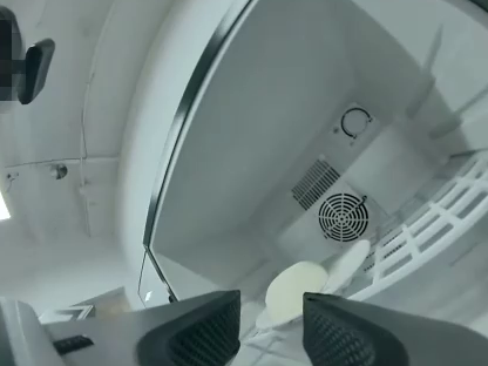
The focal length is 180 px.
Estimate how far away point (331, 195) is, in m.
0.28
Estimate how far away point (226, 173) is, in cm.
21.7
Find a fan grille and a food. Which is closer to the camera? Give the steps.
Fan grille: pixel (340, 217), depth ≈ 27.0 cm
Food: pixel (296, 287), depth ≈ 17.5 cm
Comparison: 17.5 < 27.0
Closer: food
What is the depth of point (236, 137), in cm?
17.9
